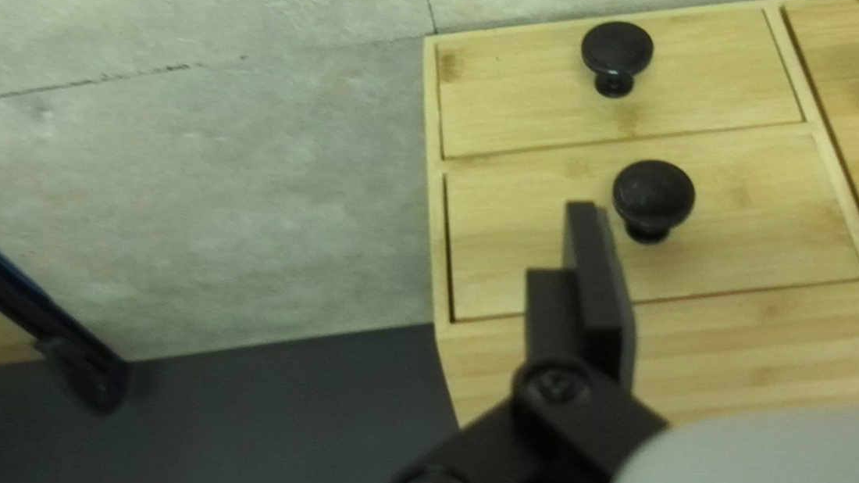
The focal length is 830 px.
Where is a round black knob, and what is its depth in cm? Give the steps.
Location: (651, 187)
Opposite edges: (635, 162), (671, 228)
Span in pixels = sqrt((671 - 635)^2 + (228 - 162)^2) = 75 px
Real span: about 2.9 cm
Distance from the camera = focal length * real span / span in pixels = 830 * 2.9 / 75 = 32.1 cm
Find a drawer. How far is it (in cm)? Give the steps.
Location: (760, 237)
Opposite edges: (448, 240), (838, 200)
Span in pixels = sqrt((838 - 448)^2 + (240 - 200)^2) = 392 px
Real span: about 15.4 cm
Distance from the camera = focal length * real span / span in pixels = 830 * 15.4 / 392 = 32.6 cm
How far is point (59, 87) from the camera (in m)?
0.41
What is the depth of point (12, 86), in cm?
41.0
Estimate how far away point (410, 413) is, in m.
0.68
